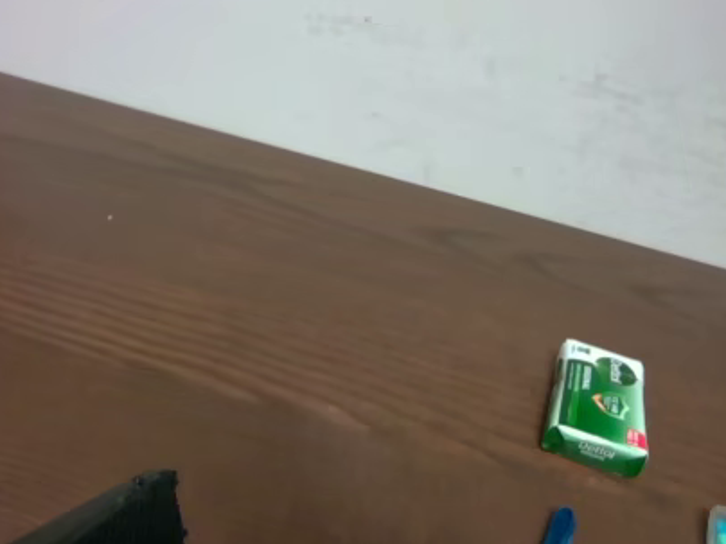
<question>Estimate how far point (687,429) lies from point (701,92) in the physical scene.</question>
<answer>32.4 cm</answer>
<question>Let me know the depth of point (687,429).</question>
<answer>35.7 cm</answer>
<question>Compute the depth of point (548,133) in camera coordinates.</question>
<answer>55.9 cm</answer>
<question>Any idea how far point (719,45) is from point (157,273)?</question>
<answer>50.1 cm</answer>
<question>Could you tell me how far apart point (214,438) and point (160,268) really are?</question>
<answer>16.0 cm</answer>
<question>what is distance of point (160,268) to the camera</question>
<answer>42.5 cm</answer>
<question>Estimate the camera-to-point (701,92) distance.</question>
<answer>50.3 cm</answer>
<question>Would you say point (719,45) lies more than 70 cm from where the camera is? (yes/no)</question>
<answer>no</answer>
